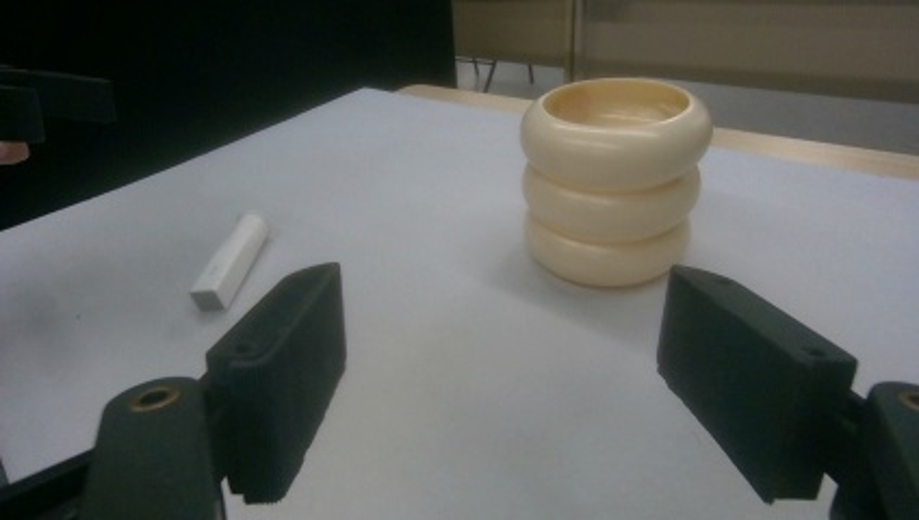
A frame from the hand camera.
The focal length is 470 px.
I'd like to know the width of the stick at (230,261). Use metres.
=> 0.025
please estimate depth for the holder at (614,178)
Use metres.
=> 0.239
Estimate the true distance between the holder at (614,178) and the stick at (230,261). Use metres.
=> 0.251
